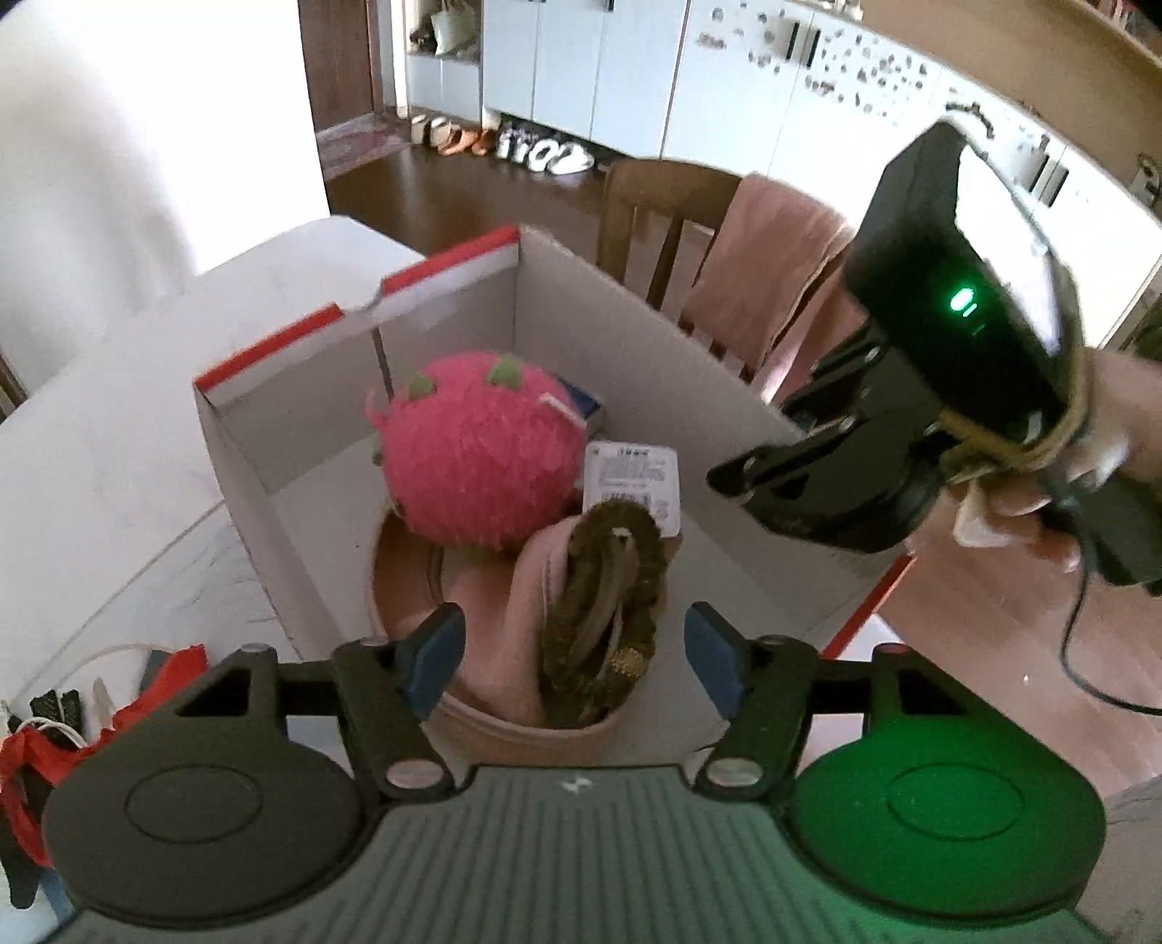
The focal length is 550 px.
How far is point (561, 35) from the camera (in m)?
1.547
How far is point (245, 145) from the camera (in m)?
0.834
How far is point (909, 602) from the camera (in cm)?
113.6
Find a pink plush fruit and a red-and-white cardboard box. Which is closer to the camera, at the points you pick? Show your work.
Pink plush fruit: pixel (481, 441), depth ≈ 21.2 cm
Red-and-white cardboard box: pixel (284, 421), depth ≈ 27.0 cm
Depths: 21.2 < 27.0
Answer: pink plush fruit
